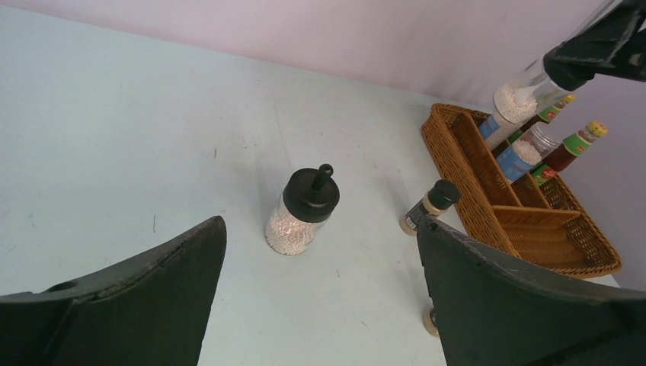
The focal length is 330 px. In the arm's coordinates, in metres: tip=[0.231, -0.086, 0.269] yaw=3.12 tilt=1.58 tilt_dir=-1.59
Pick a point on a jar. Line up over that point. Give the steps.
Jar: pixel (308, 201)
Where the gripper would land: (233, 354)
Offset right in the picture ~ 0.041 m
Offset up in the picture ~ 0.132 m
Picture right, in the arm's axes = (cos(yaw), sin(yaw)) = (cos(3.12), sin(3.12)) = (-1.000, 0.022)
Picture up, in the arm's axes = (-sin(yaw), cos(yaw)) = (-0.022, -1.000)
Move = offset right * picture right + offset up * picture up = 0.041 * (-1.000, 0.022) + 0.132 * (-0.022, -1.000) = (-0.044, -0.131) m
New position = tip + move = (0.231, -0.086) + (-0.044, -0.131) = (0.187, -0.217) m
Distance to move = sqrt((-0.044)**2 + (-0.131)**2) = 0.138 m
Lined up to begin with (within 0.02 m)? 0.138 >= 0.02, so no
